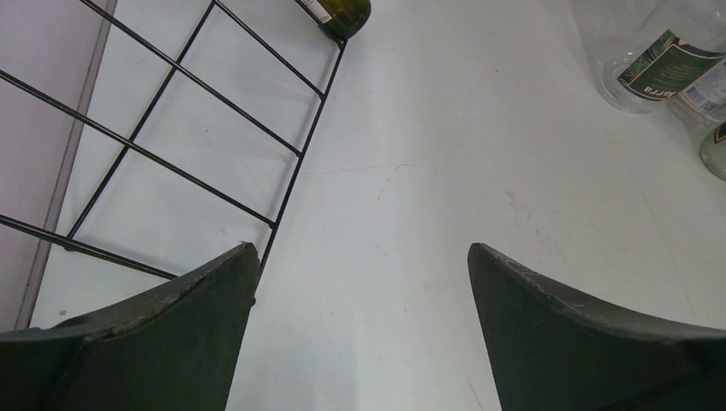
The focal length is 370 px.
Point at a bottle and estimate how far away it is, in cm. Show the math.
Position in the image: (676, 44)
Endpoints: (641, 23), (693, 80)
Apparent size = √((693 - 641)² + (80 - 23)²) = 77 px
Real size ≈ 9.0 cm
Distance from the camera = focal length · real size / apparent size = 370 · 9.0 / 77 = 43.2 cm
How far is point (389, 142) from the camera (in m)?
0.448
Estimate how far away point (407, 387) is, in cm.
34.7
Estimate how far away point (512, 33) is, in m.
0.535
